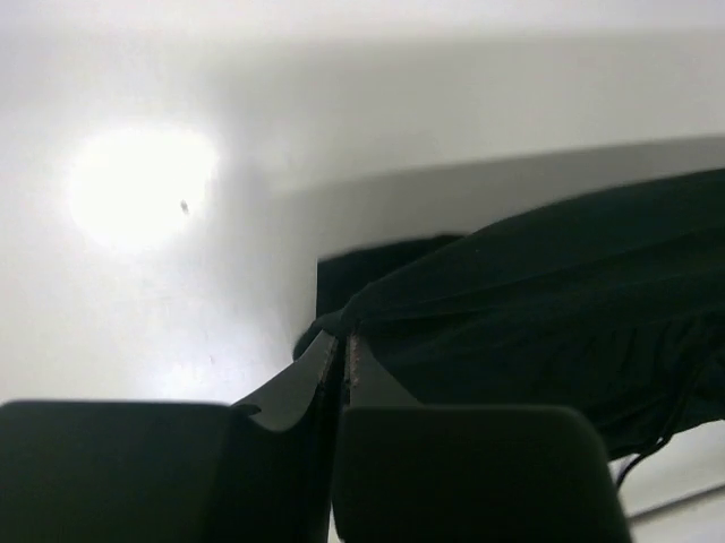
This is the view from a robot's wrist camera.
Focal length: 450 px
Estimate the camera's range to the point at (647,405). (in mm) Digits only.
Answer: 445
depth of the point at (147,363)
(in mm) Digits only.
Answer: 325
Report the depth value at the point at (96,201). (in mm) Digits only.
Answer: 290
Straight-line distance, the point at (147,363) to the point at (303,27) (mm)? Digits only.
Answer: 261
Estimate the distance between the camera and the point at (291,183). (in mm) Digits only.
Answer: 319
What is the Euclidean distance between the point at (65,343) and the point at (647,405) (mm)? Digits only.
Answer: 521
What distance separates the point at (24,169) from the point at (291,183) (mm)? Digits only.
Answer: 167
